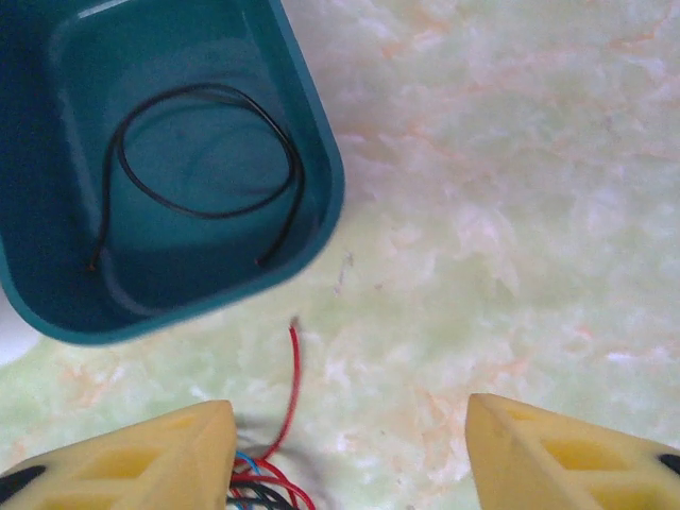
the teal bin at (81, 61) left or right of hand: left
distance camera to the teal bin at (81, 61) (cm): 27.2
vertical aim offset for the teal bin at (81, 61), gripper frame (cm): up: 7.6
